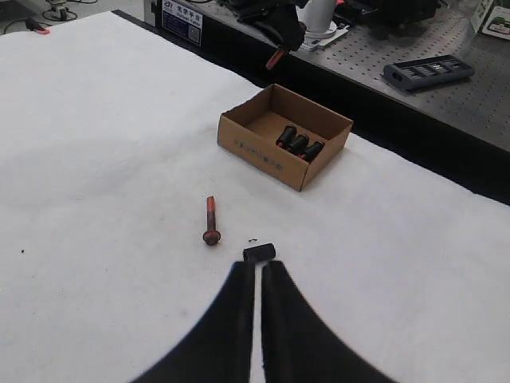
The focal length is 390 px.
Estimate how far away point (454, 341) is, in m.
0.409
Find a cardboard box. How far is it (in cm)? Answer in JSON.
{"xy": [259, 147], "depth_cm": 54.9}
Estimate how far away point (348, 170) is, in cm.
60.1
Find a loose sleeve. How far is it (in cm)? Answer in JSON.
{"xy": [259, 252], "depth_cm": 44.6}
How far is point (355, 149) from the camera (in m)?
0.644
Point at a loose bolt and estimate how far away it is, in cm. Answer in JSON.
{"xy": [211, 219], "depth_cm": 47.1}
